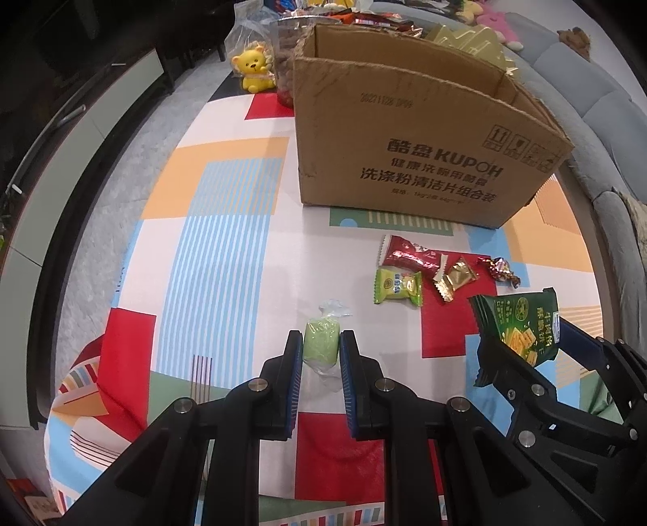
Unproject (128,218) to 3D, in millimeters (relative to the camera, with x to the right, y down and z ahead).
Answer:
(-747, -220, 736)

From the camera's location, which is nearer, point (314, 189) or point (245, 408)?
point (245, 408)

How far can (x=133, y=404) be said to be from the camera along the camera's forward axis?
17.2cm

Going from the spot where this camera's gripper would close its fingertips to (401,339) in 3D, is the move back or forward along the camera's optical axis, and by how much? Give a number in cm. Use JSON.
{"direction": "forward", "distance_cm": 7.2}

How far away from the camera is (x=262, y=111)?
12.29 inches

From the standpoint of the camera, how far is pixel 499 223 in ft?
0.741

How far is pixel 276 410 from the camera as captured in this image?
67 mm

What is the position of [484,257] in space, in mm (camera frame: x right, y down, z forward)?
(180, -19, 231)

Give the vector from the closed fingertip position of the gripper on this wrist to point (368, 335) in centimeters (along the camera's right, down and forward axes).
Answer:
(4.1, 1.7, 7.3)

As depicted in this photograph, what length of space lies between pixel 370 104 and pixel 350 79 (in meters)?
0.022

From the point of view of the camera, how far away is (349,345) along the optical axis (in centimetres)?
10.3

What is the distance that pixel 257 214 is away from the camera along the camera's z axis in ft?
0.802

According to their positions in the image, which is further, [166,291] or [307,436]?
[166,291]

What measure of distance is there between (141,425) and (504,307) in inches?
12.27

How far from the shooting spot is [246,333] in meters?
0.204

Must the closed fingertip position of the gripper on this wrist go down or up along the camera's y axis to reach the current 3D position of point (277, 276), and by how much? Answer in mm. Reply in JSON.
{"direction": "up", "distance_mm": 33}

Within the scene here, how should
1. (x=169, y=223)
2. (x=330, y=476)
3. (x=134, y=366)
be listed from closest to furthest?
(x=330, y=476) → (x=134, y=366) → (x=169, y=223)

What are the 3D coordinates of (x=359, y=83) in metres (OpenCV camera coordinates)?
(0.023, -0.113, 0.114)

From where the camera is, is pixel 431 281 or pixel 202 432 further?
pixel 431 281

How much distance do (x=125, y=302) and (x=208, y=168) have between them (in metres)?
0.189

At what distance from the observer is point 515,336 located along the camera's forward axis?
0.104m

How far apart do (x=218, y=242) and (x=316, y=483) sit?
245 mm

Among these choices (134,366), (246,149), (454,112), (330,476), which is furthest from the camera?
(246,149)

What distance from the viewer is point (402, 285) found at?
8.03 inches

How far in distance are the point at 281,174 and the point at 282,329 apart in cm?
17.1

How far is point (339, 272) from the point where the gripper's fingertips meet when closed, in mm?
102

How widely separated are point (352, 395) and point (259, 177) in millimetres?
254
